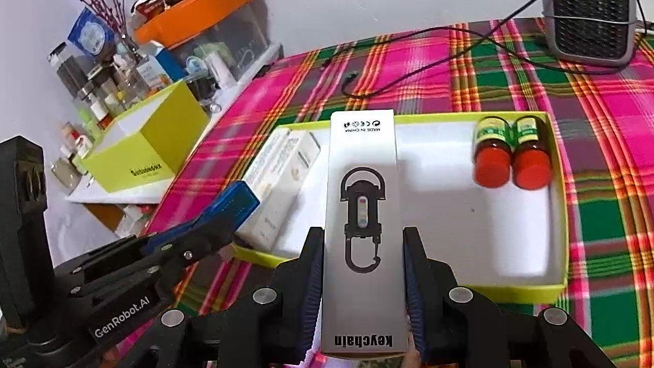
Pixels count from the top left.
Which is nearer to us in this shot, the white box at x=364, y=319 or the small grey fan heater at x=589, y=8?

The white box.

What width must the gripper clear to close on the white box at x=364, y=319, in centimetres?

2.8 centimetres.

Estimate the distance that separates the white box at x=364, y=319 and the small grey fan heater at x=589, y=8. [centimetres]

36.1 centimetres.

